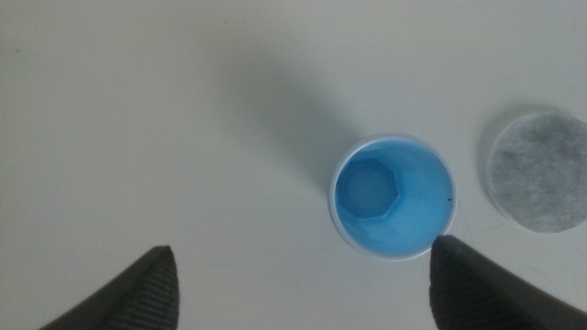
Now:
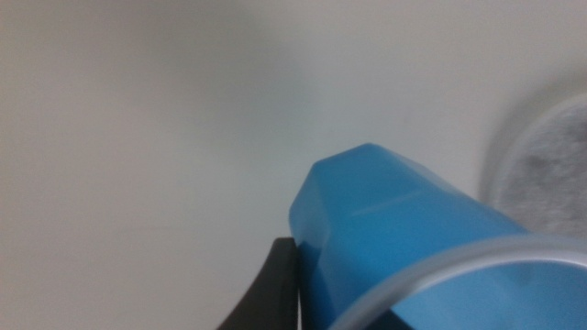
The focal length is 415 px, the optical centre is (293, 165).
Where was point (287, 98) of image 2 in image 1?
[352, 136]
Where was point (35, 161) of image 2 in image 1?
[229, 173]
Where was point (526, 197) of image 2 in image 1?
[506, 189]
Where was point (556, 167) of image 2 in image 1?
[520, 169]
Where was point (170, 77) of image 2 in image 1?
[293, 129]
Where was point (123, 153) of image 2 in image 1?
[270, 168]
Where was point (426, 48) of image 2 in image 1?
[424, 106]
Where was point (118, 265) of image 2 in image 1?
[265, 232]
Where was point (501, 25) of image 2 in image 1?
[465, 92]
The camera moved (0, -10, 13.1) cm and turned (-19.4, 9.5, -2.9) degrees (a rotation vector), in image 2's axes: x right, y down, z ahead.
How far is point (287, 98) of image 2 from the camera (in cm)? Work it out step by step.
Same point in image 1: (352, 136)
Lens distortion: small
Without the rotation = (352, 136) rotated by (19.4, -9.5, 2.9) degrees = (289, -12)
Disparity in y = -12 - 98 = -110 px
Pixels from centre = -12 - 165 = -177 px
Depth = (focal length * move down - pixels from centre * move ahead) / disparity = (415 * (-10) - (-177) * 13.1) / (-110) = (-4150 - (-2318.7)) / (-110) = -1831.3 / (-110) = 16.6 cm
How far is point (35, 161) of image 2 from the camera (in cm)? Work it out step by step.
Same point in image 1: (229, 173)
Lens distortion: small
Without the rotation = (229, 173) rotated by (19.4, -9.5, 2.9) degrees = (153, 19)
Disparity in y = 19 - 161 = -142 px
Pixels from centre = 19 - 165 = -146 px
Depth = (focal length * move down - pixels from centre * move ahead) / disparity = (415 * (-10) - (-146) * 13.1) / (-142) = (-4150 - (-1912.6)) / (-142) = -2237.4 / (-142) = 15.8 cm
